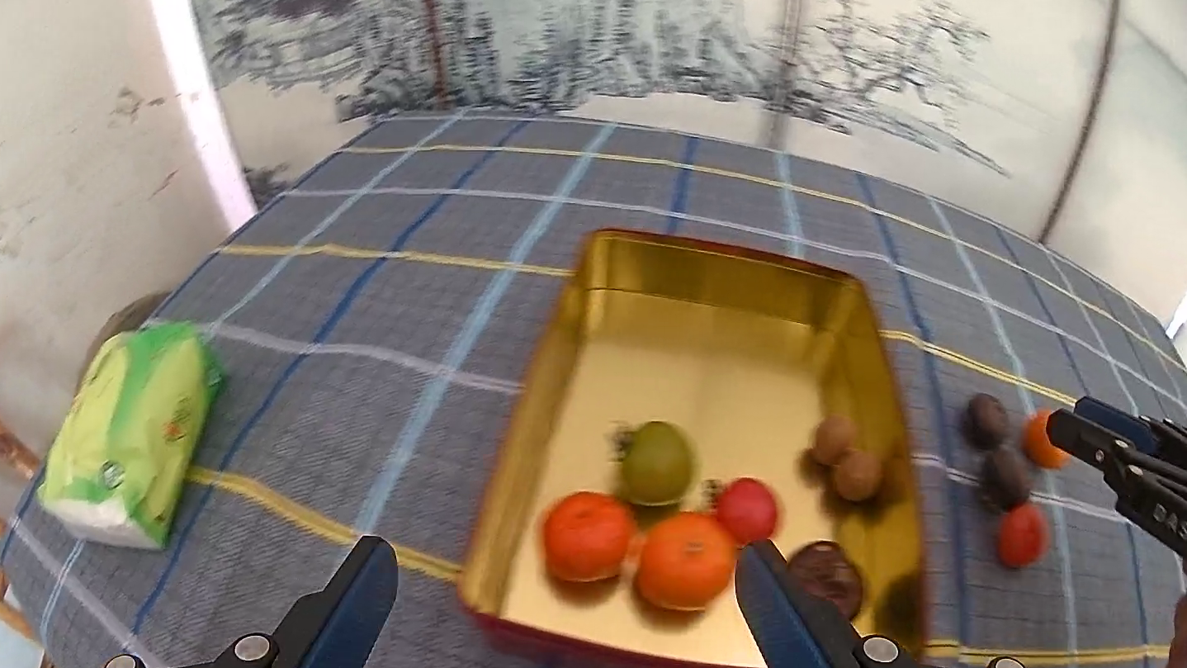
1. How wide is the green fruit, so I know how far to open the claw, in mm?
About 33 mm.
